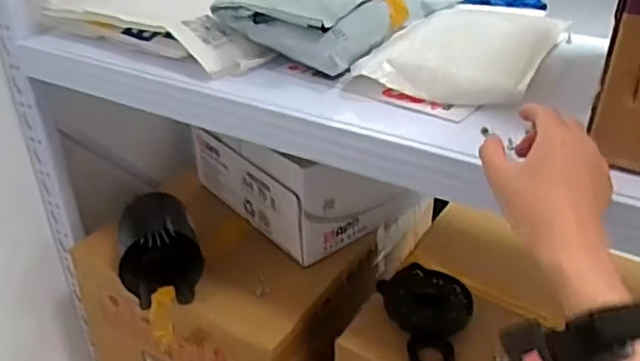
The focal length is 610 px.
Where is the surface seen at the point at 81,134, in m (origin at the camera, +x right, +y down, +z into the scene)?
(-0.431, -0.084, 1.102)

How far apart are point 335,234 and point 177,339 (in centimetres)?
28.8

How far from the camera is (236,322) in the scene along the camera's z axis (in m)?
0.85

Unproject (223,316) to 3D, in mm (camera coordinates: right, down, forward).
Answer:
(-136, 190, 859)

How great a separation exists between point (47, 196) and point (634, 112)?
887mm

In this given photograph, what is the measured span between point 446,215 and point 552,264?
0.57m

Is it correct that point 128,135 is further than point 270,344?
Yes

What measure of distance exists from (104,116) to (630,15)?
2.949ft

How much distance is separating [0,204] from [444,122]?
745 mm

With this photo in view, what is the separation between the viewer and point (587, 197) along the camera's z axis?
1.508ft

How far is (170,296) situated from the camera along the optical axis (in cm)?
89.6

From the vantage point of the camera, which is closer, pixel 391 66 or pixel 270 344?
pixel 391 66

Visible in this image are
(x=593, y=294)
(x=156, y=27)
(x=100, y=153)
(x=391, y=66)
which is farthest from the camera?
(x=100, y=153)

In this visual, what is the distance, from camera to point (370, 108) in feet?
2.27

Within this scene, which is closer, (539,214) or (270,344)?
(539,214)

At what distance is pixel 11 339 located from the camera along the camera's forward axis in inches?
42.15

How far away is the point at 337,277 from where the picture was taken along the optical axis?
96.0 centimetres

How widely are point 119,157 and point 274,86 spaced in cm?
54.5

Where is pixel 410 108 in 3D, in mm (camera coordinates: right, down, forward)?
(99, -80, 678)

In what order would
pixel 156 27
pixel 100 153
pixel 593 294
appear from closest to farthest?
1. pixel 593 294
2. pixel 156 27
3. pixel 100 153

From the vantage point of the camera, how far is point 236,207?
1.06 m

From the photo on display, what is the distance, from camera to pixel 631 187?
21.42 inches

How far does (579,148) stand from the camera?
47.0cm
